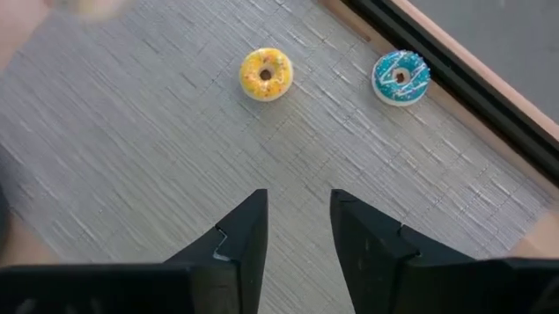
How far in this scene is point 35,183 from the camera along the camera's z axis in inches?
11.35

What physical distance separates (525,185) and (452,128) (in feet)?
0.27

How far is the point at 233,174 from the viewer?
27.7cm

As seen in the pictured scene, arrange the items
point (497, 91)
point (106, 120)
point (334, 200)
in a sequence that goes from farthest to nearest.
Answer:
point (106, 120), point (497, 91), point (334, 200)

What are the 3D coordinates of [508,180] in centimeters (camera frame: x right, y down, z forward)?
(21.1, 2.2, 26.2)

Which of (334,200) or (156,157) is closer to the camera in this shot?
(334,200)

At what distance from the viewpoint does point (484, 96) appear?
0.830 feet

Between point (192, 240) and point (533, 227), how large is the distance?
317 mm

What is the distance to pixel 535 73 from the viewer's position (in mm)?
264

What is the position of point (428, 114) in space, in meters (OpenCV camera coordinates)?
(0.140, -0.040, 0.269)

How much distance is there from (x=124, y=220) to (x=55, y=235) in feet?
0.24

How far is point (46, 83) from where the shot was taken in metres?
0.29

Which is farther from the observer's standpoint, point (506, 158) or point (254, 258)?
point (506, 158)

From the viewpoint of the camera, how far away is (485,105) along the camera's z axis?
25.3 centimetres

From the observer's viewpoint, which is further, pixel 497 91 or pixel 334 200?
pixel 497 91

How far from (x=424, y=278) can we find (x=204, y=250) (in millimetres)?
44

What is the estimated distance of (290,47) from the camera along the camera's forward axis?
0.28 m

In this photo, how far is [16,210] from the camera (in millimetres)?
287

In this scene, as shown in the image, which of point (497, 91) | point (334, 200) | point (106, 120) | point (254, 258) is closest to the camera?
point (254, 258)

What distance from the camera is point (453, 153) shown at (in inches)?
10.47

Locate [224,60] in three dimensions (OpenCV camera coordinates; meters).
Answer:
(-0.055, -0.096, 0.285)

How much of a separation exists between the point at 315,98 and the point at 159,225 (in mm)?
195

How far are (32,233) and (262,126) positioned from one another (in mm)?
257
